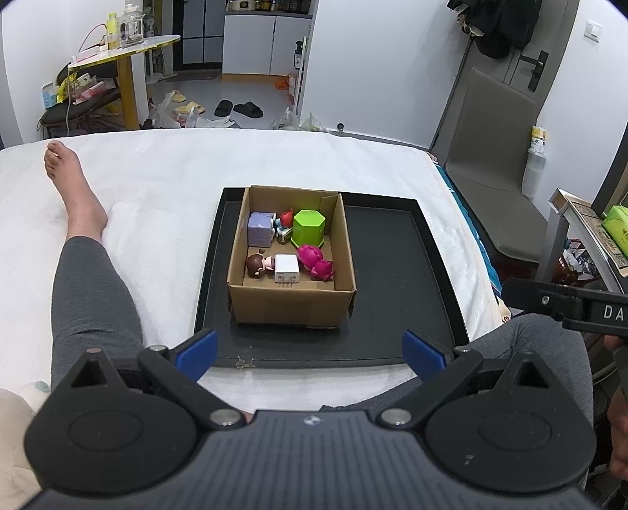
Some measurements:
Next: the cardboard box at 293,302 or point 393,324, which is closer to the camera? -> The cardboard box at 293,302
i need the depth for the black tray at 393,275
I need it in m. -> 0.495 metres
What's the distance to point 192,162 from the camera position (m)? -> 0.642 metres
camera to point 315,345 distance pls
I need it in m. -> 0.393 metres
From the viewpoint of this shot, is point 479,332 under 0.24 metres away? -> Nope
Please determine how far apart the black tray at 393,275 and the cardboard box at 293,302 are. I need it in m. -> 0.221 metres
